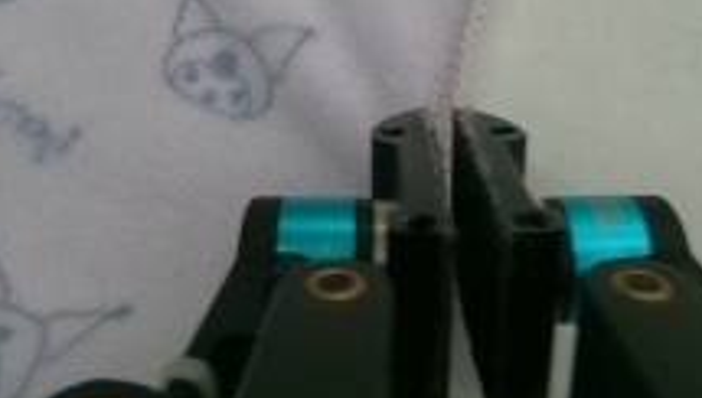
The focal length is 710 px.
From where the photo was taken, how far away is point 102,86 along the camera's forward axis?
0.114 metres

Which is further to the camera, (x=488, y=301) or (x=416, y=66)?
(x=416, y=66)

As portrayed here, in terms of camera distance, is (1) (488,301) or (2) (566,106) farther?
(2) (566,106)

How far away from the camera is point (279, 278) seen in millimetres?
81

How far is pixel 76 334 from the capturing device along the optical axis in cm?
9.5

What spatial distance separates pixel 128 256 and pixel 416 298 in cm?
4.2

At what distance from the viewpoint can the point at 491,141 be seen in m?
0.094

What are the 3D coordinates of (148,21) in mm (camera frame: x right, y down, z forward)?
(-35, -31, 120)

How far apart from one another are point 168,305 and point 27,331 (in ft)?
0.060

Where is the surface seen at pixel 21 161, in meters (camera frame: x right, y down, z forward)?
(-0.050, -0.006, 0.109)

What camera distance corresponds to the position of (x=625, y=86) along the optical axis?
123 millimetres

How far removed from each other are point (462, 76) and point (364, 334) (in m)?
0.072

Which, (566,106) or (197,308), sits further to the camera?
(566,106)

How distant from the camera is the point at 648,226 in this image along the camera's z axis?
0.080 m

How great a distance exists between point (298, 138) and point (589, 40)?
0.059 metres

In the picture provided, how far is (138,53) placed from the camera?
116 mm

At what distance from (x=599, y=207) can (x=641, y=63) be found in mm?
54

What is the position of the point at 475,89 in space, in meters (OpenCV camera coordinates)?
(0.022, -0.019, 0.124)

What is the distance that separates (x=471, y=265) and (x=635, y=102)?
0.174 feet

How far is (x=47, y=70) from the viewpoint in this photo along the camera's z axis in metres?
0.121

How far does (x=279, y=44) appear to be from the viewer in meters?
0.126
